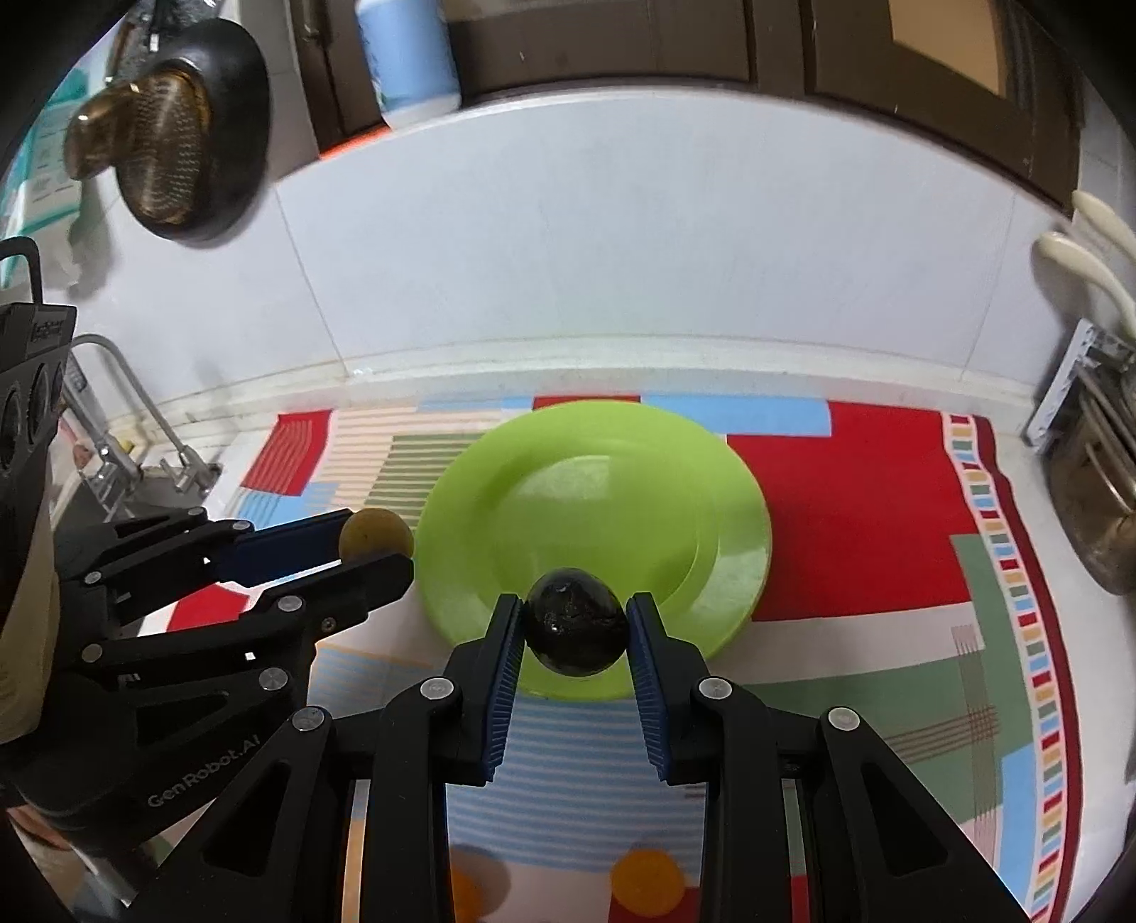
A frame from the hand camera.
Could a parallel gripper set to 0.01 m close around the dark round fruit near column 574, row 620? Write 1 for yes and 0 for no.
0
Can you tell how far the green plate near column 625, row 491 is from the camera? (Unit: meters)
The camera is separated from the green plate near column 625, row 491 by 0.289 m.
